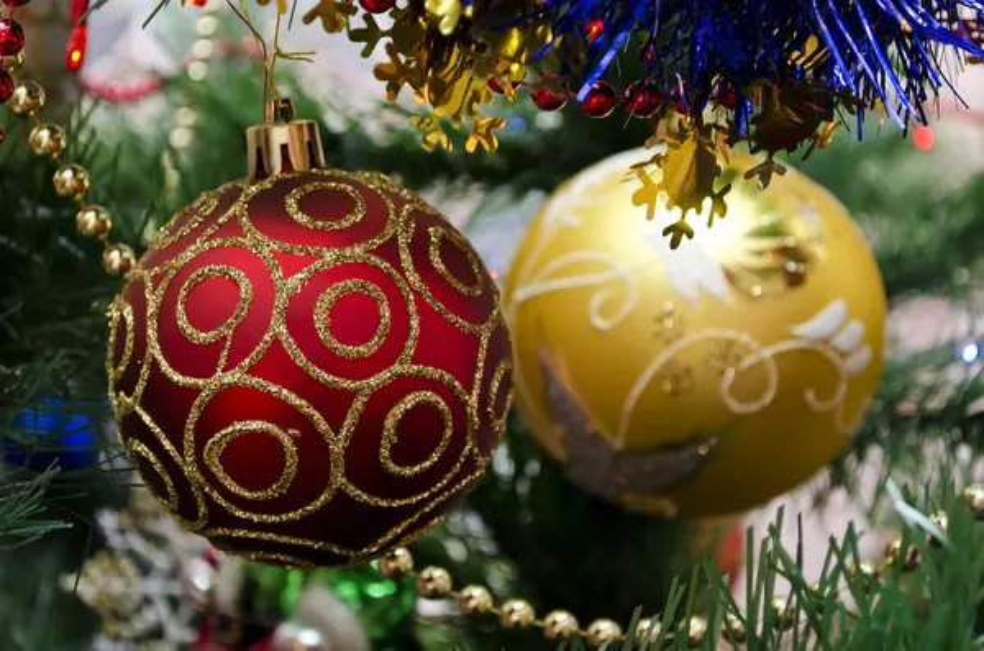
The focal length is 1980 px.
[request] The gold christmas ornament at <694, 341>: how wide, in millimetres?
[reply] about 90 mm
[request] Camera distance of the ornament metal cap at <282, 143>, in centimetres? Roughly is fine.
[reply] about 38 cm
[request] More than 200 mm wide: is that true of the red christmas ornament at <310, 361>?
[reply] nope
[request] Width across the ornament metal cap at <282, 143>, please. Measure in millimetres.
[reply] about 14 mm
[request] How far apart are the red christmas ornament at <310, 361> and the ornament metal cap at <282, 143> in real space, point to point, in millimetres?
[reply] about 48 mm
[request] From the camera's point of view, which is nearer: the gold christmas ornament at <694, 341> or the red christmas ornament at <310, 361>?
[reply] the red christmas ornament
